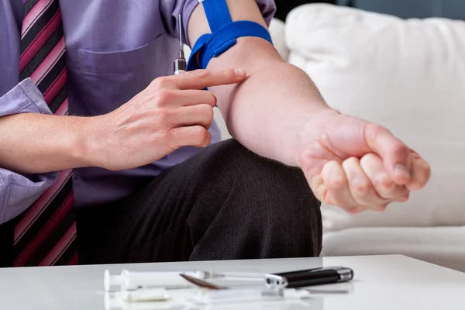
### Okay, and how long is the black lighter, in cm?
About 7.8 centimeters.

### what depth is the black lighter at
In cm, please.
About 78.8 centimeters.

